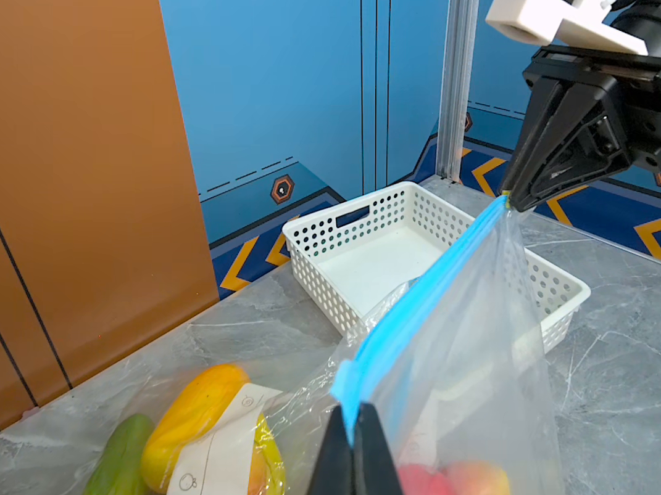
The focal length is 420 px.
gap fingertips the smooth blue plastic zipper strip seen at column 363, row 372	0.016 meters
